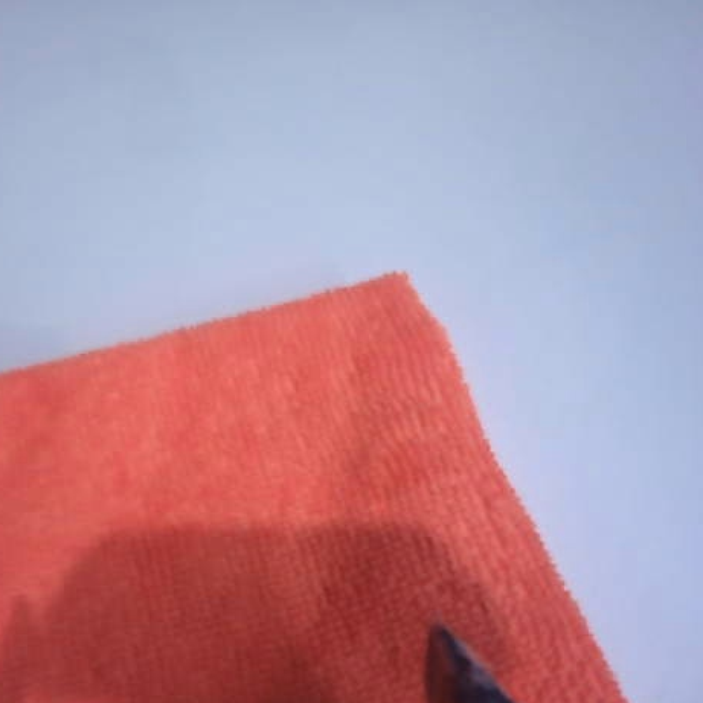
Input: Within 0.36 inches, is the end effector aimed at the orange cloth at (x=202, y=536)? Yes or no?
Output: no
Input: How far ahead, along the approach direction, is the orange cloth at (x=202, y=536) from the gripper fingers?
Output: 1.5 inches
